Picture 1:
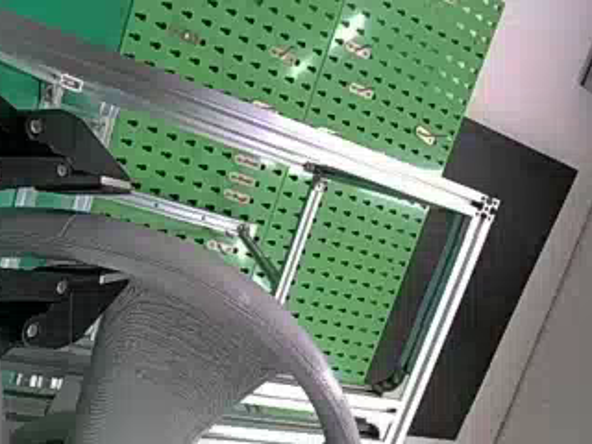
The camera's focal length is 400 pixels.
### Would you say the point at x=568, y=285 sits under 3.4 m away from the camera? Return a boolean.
True

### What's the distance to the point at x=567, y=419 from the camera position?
1.59 m

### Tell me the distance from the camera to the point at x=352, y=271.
1.26 m

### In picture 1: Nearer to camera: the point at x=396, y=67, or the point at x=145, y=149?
The point at x=145, y=149

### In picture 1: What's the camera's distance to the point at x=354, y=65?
1.15 m

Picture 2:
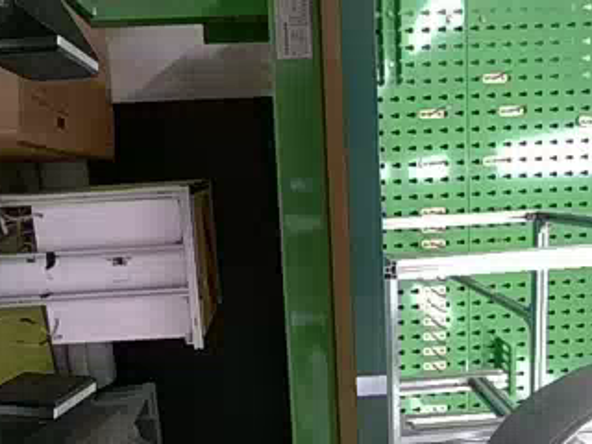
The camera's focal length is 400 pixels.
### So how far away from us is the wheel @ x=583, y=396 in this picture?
0.30 m

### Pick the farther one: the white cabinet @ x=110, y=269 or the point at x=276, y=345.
The point at x=276, y=345

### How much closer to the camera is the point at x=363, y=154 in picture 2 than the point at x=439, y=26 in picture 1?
0.87 m

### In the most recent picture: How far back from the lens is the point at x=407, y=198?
1.24 m

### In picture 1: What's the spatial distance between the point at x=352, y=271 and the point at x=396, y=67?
0.63 m

